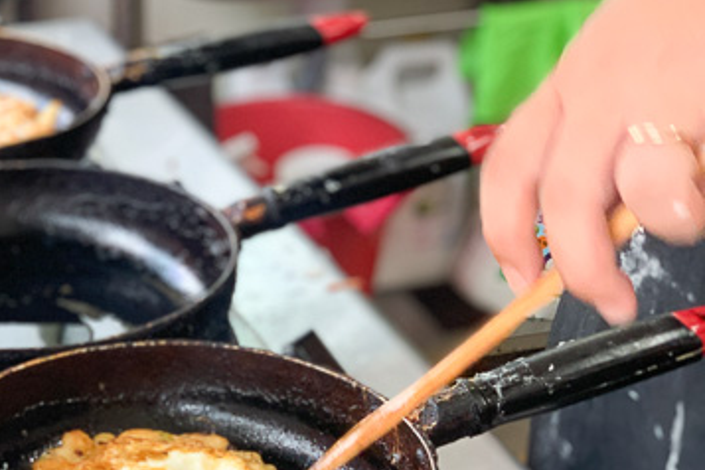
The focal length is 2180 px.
[INFO] camera-nearest of the wooden cooking utensil near 388,421 and the green plastic bag: the wooden cooking utensil
